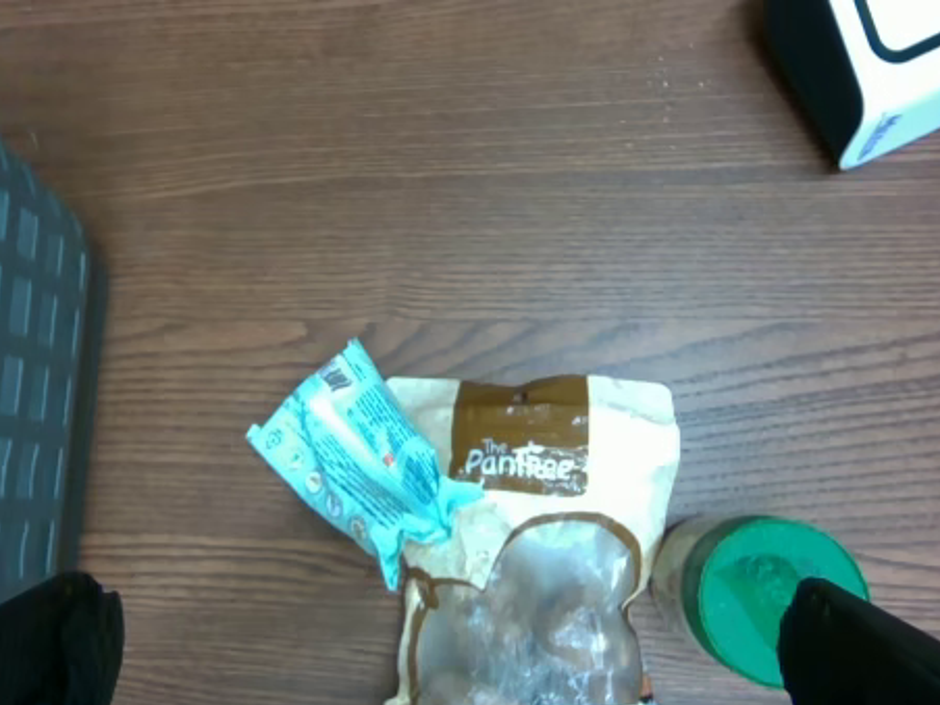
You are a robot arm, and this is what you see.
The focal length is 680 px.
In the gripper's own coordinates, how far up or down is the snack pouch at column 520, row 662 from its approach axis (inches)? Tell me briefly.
Shift 7.2 inches down.
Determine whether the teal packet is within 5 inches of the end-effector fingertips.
No.
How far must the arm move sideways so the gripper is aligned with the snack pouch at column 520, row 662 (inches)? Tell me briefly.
From here, 1.6 inches to the right.
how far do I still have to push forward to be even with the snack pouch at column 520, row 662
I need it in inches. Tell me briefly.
That'd be 5.9 inches.
